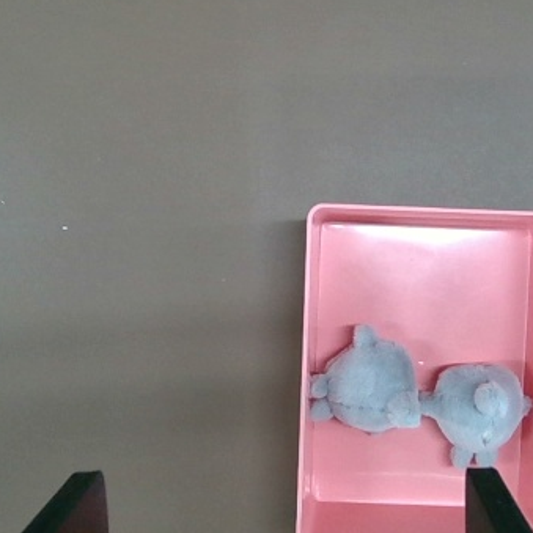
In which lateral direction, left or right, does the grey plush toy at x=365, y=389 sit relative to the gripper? right
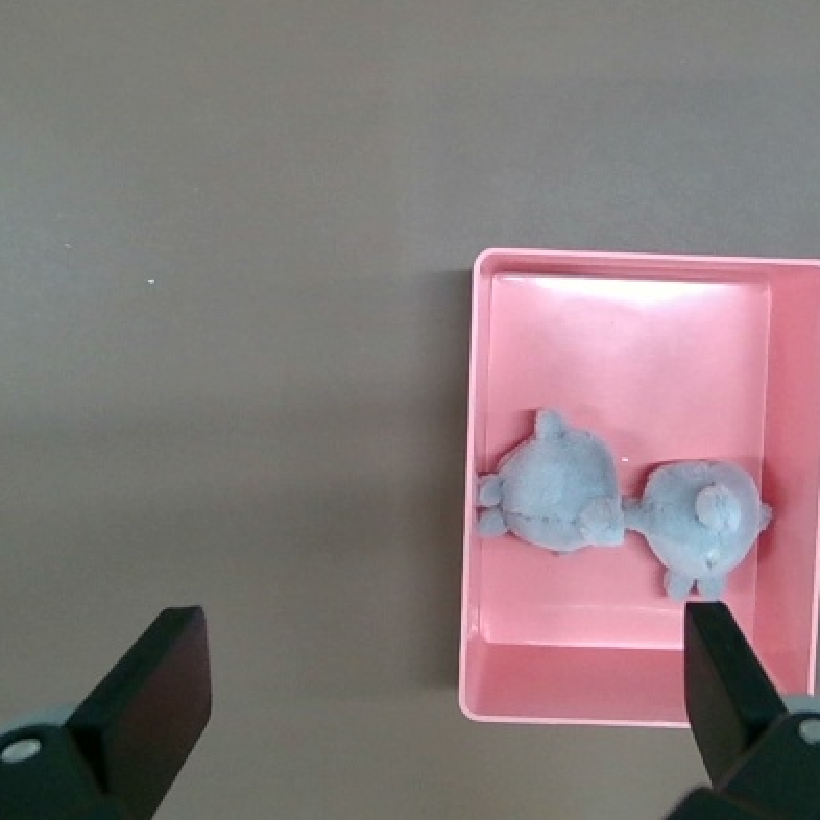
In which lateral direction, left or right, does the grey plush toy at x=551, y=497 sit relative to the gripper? right
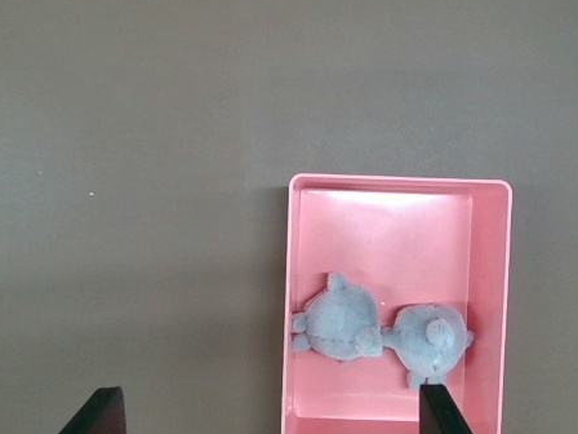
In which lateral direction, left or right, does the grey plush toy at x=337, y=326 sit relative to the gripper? right
